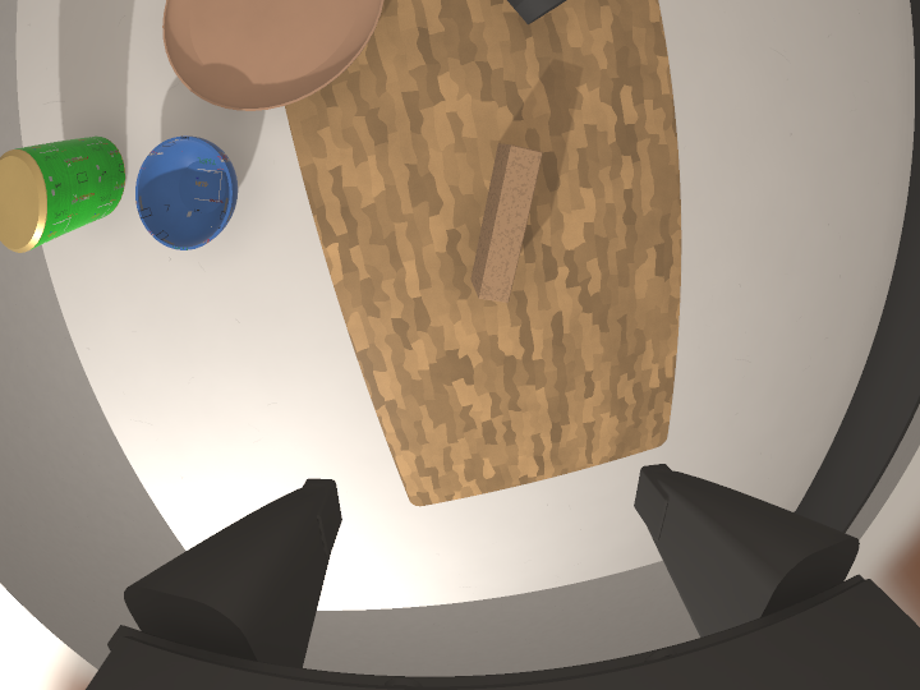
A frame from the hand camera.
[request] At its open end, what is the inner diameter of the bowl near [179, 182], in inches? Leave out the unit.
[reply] 3.2
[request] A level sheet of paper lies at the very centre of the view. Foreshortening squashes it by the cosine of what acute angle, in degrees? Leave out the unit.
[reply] 28
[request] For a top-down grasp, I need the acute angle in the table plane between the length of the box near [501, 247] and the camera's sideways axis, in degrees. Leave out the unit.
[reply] 80
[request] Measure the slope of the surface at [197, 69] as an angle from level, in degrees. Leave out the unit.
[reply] 21
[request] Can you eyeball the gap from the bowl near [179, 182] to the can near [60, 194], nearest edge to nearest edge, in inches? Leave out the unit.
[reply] 1.4
